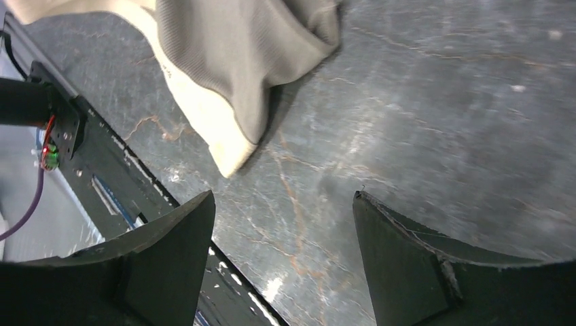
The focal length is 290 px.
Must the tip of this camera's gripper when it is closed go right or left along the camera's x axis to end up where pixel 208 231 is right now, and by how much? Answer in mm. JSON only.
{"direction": "left", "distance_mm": 35}

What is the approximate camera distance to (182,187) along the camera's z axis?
268mm

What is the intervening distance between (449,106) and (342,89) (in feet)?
0.20

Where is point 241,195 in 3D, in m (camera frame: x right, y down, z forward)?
(-0.035, 0.024, 0.227)

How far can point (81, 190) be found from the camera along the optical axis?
378 millimetres

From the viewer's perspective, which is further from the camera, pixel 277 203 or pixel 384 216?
pixel 277 203

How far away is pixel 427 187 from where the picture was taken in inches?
6.02

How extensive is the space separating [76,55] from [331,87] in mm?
388

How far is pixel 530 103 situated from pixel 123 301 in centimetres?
16.8

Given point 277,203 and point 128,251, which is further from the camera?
point 277,203

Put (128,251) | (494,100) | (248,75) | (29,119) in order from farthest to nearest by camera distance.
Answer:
(29,119) > (248,75) > (494,100) > (128,251)

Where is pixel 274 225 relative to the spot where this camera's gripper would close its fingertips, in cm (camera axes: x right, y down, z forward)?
(-0.7, 2.7, 6.0)

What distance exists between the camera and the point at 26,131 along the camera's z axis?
1.653 ft

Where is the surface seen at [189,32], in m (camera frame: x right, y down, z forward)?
(-0.071, -0.096, 0.213)

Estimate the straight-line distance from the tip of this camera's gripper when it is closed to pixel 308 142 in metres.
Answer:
0.06

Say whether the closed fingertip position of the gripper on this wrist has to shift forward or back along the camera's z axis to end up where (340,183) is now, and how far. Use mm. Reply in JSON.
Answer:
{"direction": "forward", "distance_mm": 31}

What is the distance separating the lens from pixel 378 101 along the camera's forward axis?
0.17 metres

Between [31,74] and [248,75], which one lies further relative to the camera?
[31,74]

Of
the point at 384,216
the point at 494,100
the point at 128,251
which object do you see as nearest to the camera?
the point at 128,251

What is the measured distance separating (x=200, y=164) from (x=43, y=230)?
0.40 m

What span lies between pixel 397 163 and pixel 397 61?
0.183ft

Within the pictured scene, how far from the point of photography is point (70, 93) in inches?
15.85

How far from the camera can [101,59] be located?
0.35m

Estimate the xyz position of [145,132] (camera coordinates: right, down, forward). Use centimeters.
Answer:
(-14.5, -3.3, 30.1)

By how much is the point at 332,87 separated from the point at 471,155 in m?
0.09

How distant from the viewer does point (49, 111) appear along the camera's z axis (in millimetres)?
404

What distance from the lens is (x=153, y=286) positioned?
80 millimetres
